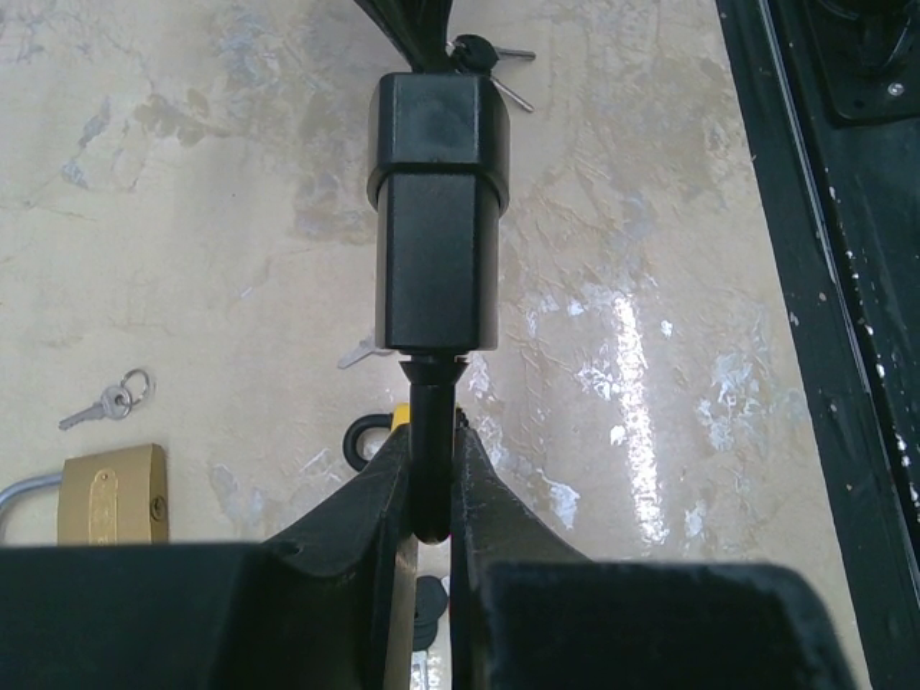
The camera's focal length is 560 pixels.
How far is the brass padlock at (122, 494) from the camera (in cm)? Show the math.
Real size ≈ 5.3 cm
Opposite edges: (59, 496), (165, 493)
Apparent size = √((165 − 59)² + (496 − 493)²) = 106 px
Depth = focal length × real size / apparent size = 560 × 5.3 / 106 = 28.0 cm
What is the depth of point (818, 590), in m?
0.28
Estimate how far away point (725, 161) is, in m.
0.36
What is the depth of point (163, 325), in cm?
34.2
